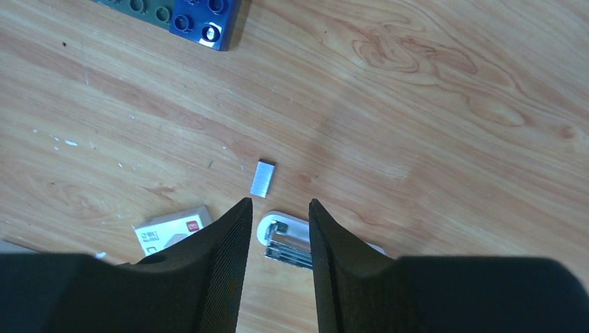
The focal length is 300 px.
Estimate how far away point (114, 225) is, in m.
0.244
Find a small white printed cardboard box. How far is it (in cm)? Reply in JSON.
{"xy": [166, 229], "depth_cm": 22.4}
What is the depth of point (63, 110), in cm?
21.3
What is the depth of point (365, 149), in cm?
21.4
